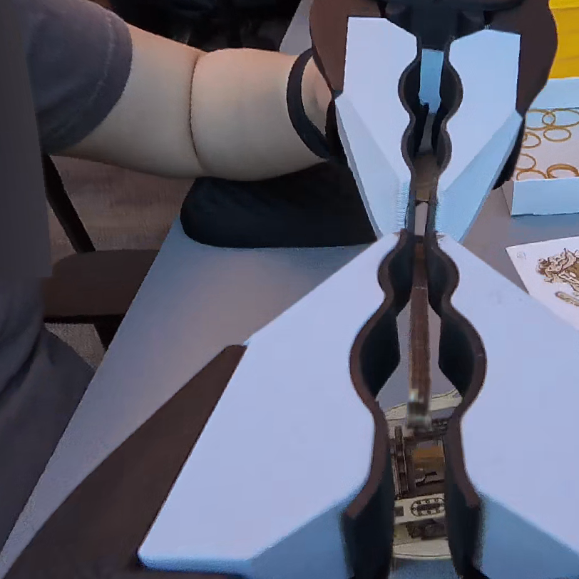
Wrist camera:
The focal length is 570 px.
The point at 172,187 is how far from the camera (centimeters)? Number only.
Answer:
196.9
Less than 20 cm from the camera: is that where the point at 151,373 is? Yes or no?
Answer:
no
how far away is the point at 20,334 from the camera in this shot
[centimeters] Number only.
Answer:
40.8
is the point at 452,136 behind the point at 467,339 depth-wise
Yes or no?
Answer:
yes
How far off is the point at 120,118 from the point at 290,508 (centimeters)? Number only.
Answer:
42.6
